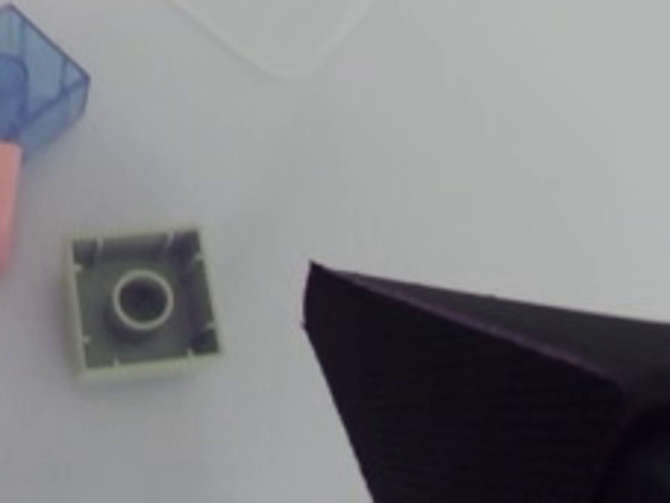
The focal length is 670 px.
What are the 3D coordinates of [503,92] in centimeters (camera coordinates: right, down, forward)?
(6.5, -5.5, 24.0)

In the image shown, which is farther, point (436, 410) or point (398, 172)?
point (398, 172)

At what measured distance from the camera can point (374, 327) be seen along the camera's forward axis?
0.093 m

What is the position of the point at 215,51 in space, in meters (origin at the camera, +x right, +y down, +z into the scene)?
(-0.035, -0.061, 0.194)

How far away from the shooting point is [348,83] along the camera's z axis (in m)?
0.210

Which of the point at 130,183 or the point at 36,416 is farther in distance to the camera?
the point at 130,183

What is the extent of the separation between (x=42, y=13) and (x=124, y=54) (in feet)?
0.094

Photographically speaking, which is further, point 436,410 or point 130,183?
point 130,183

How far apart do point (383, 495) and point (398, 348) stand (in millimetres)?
22

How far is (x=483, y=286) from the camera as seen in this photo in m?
0.205

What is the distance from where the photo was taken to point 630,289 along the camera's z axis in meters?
0.234

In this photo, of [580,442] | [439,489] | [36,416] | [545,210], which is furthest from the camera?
[545,210]

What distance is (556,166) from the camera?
23.7 cm

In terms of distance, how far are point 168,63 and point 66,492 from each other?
123 mm

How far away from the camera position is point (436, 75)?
0.748 feet

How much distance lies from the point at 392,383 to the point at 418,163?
13.3 centimetres

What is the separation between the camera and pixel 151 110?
0.588ft

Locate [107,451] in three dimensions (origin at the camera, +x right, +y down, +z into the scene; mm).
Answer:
(-50, 49, 147)

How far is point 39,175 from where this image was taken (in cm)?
16.0

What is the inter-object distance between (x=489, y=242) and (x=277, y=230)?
7.2 cm

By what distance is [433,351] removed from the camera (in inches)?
3.09

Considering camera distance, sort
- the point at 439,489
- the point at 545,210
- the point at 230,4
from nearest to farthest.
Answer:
1. the point at 439,489
2. the point at 230,4
3. the point at 545,210

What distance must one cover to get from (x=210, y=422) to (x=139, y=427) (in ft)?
0.056
